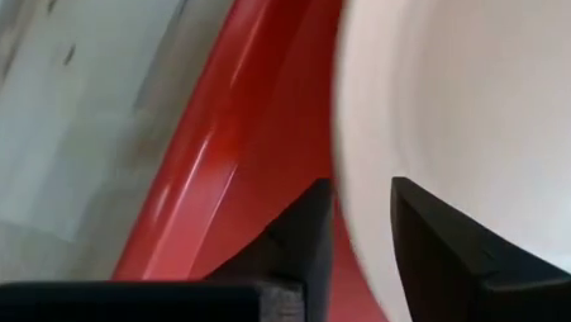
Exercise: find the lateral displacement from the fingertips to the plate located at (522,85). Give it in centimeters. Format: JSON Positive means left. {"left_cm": -6.6}
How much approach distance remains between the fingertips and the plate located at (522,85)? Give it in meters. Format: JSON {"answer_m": 0.061}
